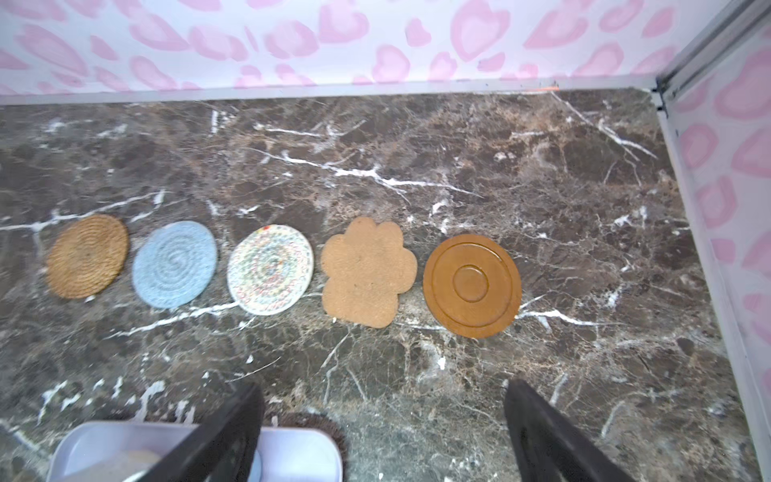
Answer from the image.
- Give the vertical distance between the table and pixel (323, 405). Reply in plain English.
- It's 0mm up.
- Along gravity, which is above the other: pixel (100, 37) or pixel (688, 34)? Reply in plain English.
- It's pixel (100, 37).
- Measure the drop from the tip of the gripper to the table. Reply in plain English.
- I'd estimate 218mm.
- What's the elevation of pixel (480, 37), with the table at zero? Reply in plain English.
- Its height is 46mm.
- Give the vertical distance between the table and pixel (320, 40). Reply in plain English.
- It's 50mm up.
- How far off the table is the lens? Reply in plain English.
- It's 323mm up.
